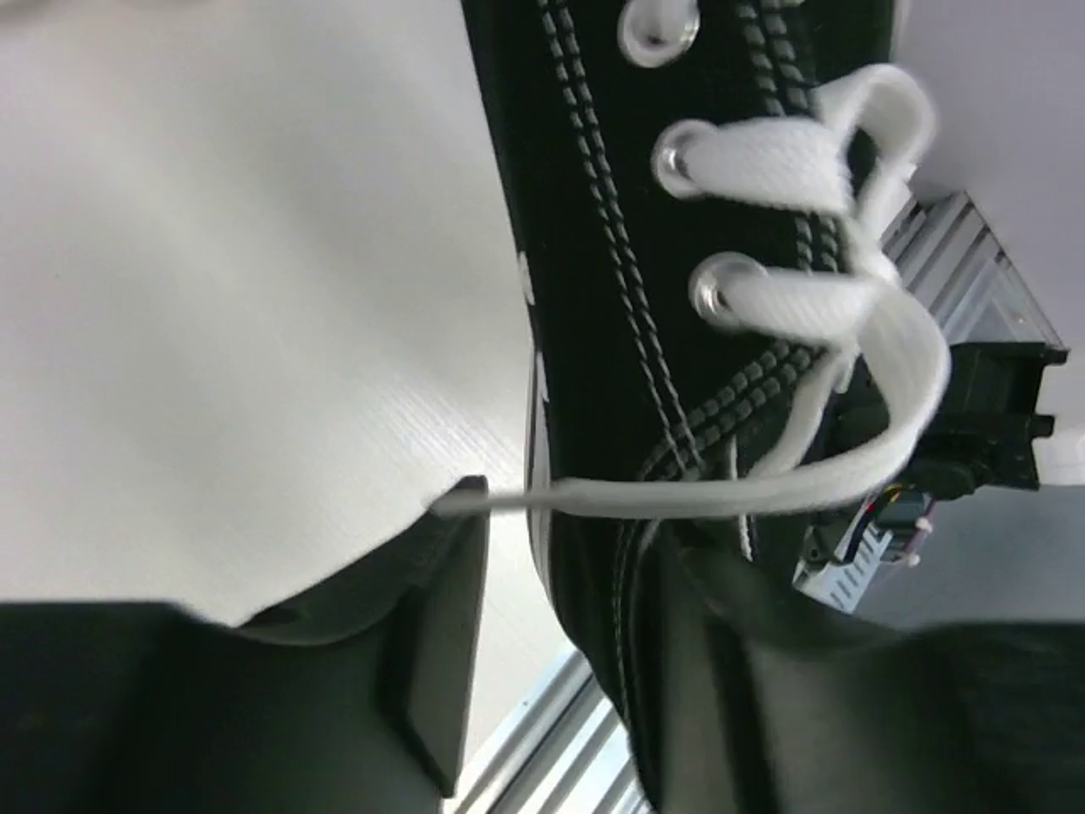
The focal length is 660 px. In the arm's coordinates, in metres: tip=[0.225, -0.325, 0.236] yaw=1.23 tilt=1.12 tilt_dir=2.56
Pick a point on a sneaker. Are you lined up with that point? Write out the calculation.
Sneaker: at (702, 372)
Where the gripper would land if lowered straight down: (374, 519)
Gap right in the picture ≈ 0.008 m
Gap up in the picture ≈ 0.019 m
Picture right, in the arm's axes = (cos(yaw), sin(yaw)) = (cos(1.23), sin(1.23)) = (0.334, 0.942)
Picture up, in the arm's axes = (-sin(yaw), cos(yaw)) = (-0.942, 0.334)
Move = gap right * picture right + gap up * picture up = 0.008 * (0.334, 0.942) + 0.019 * (-0.942, 0.334) = (-0.015, 0.014) m
Target = tip + move = (0.225, -0.325) + (-0.015, 0.014) = (0.210, -0.311) m
Distance to move = sqrt((-0.015)^2 + 0.014^2) = 0.021 m
Lined up (within 0.02 m)? 0.021 >= 0.02, so no
